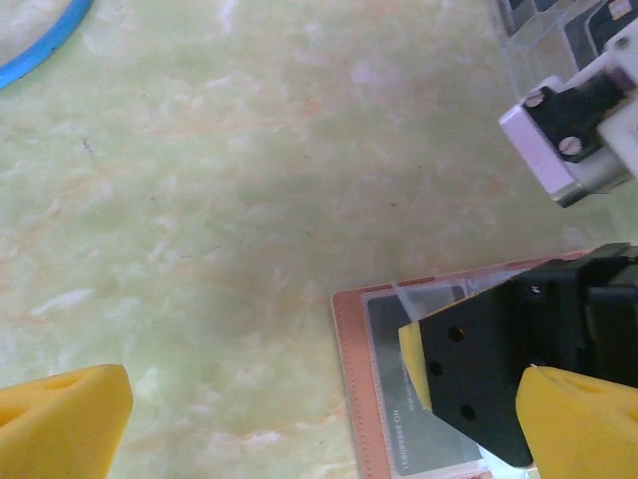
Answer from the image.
Do you think point (514, 337) or point (229, 21) is closer to the camera?
=> point (514, 337)
Need the farther of point (420, 435) and point (628, 121) from the camera.
=> point (420, 435)
Can you tell how far point (86, 416) is from the camera, in m? Round it.
=> 0.08 m
Camera distance of point (11, 252), in m? Round it.
=> 0.21 m
